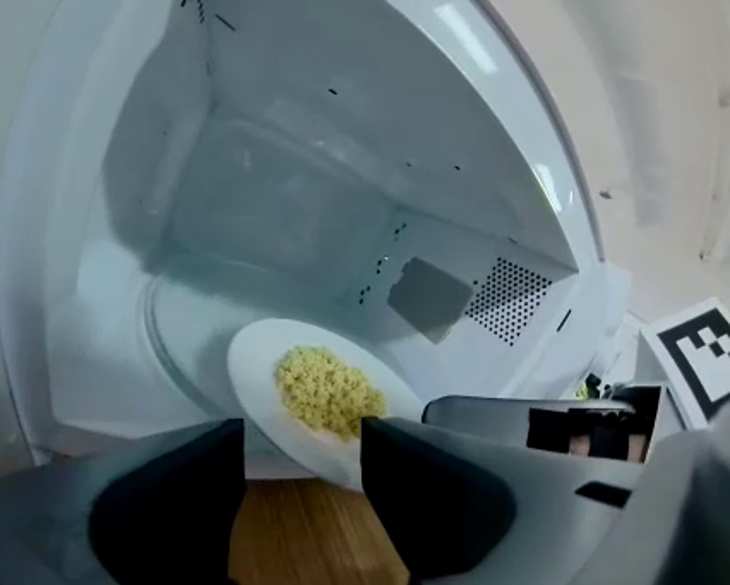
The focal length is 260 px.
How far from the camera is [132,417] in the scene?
0.08 metres

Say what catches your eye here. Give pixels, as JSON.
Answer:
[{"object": "half-hidden plate", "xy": [259, 366]}]

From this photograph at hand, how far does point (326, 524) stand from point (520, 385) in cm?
20.0

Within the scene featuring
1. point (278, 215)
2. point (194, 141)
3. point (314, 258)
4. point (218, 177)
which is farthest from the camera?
point (314, 258)

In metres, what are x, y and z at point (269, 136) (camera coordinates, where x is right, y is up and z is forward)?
(-0.101, 0.181, 0.256)

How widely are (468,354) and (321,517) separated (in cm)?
18.5

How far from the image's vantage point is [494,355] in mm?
227

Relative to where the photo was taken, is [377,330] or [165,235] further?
[377,330]

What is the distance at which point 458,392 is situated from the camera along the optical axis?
239 mm

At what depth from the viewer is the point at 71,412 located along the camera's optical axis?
5.9 centimetres

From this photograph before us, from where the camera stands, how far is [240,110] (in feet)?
0.71

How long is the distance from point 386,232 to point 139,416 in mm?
366

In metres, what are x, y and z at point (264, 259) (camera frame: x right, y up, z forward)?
(-0.131, 0.044, 0.322)

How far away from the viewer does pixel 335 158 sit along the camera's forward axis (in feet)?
0.98

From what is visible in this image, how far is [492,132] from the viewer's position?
0.339 feet

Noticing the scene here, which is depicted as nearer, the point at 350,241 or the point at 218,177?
the point at 218,177

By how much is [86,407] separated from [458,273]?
12.41 inches

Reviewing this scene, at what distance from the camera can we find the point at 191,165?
0.22m
